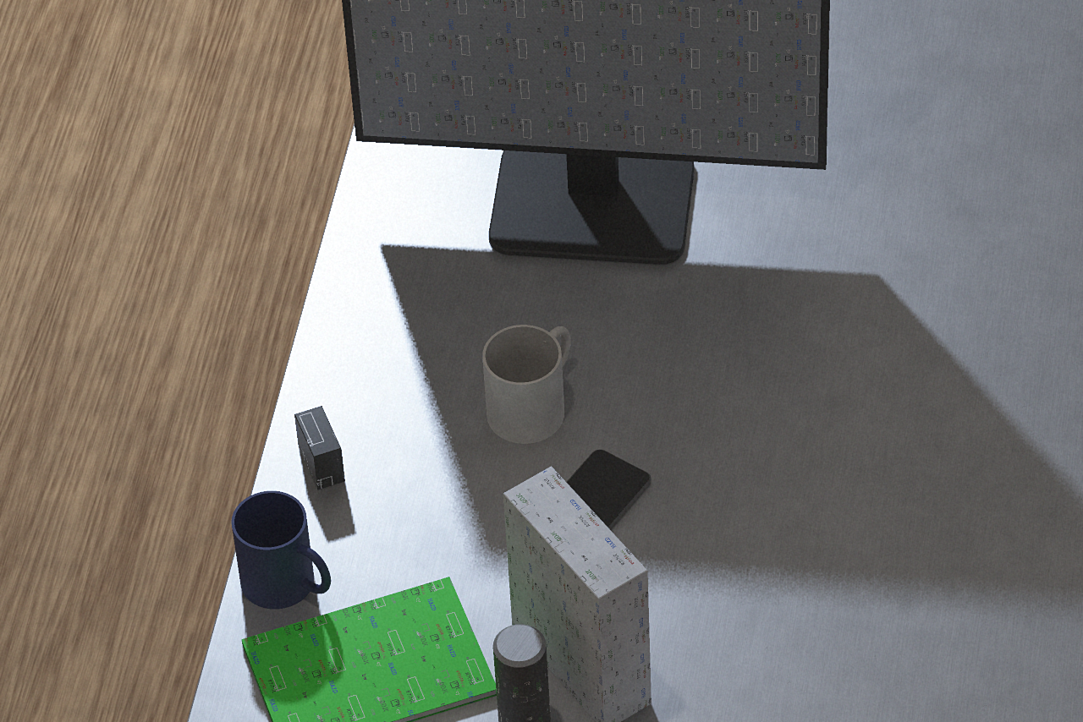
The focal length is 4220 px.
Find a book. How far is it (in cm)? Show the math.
Location: (373, 660)
Endpoints: (263, 699), (474, 635)
Apparent size = sqrt((474 - 263)^2 + (699 - 635)^2) = 220 px
Actual size ≈ 22.8 cm
Depth = focal length * actual size / apparent size = 4220 * 22.8 / 220 = 437.3 cm
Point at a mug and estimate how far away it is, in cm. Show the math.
Location: (525, 382)
Endpoints: (522, 443), (527, 325)
Apparent size = sqrt((527 - 522)^2 + (443 - 325)^2) = 118 px
Actual size ≈ 12.7 cm
Depth = focal length * actual size / apparent size = 4220 * 12.7 / 118 = 454.2 cm
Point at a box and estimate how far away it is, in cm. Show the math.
Location: (320, 447)
Endpoints: (304, 412), (335, 483)
Apparent size = sqrt((335 - 304)^2 + (483 - 412)^2) = 77 px
Actual size ≈ 8.4 cm
Depth = focal length * actual size / apparent size = 4220 * 8.4 / 77 = 460.4 cm
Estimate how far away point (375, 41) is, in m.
4.588
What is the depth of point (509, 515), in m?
4.216
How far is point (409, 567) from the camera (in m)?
4.428
